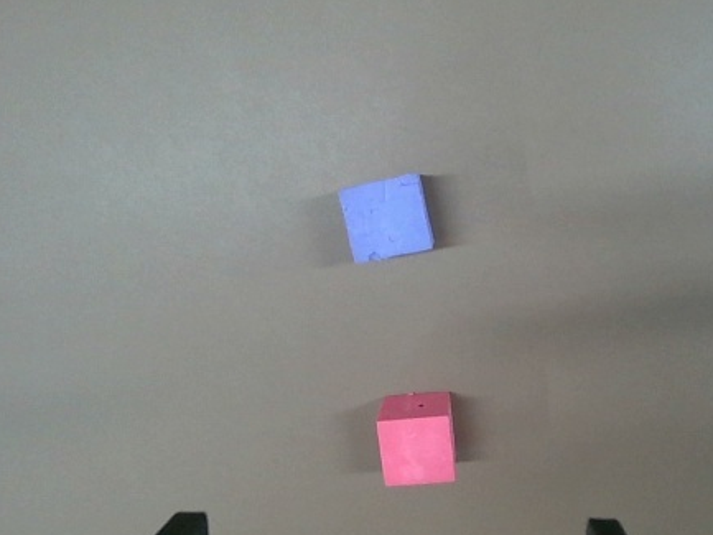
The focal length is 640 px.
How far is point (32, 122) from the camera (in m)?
0.539
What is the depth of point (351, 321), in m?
0.569
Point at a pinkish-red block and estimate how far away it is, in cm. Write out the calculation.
Position in the image: (417, 437)
Endpoints: (412, 393), (419, 482)
Apparent size = √((419 - 412)² + (482 - 393)²) = 89 px
True size ≈ 7.7 cm
Depth = focal length × true size / apparent size = 640 × 7.7 / 89 = 55.4 cm
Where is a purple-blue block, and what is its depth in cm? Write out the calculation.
Position in the image: (387, 219)
Endpoints: (347, 226), (426, 210)
Apparent size = √((426 - 347)² + (226 - 210)²) = 81 px
True size ≈ 6.2 cm
Depth = focal length × true size / apparent size = 640 × 6.2 / 81 = 49.0 cm
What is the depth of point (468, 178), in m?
0.540
